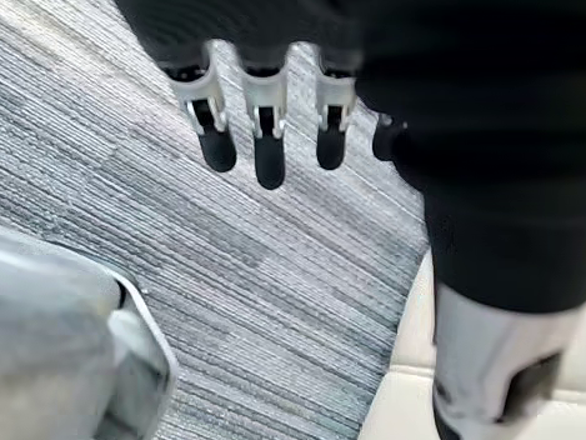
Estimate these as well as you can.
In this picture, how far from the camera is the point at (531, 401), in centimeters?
The distance from the camera to the point at (531, 401) is 7.5 cm.
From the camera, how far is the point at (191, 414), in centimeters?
The point at (191, 414) is at a depth of 39.9 cm.
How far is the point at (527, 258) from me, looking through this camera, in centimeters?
From the lens, the point at (527, 258) is about 6.0 cm away.
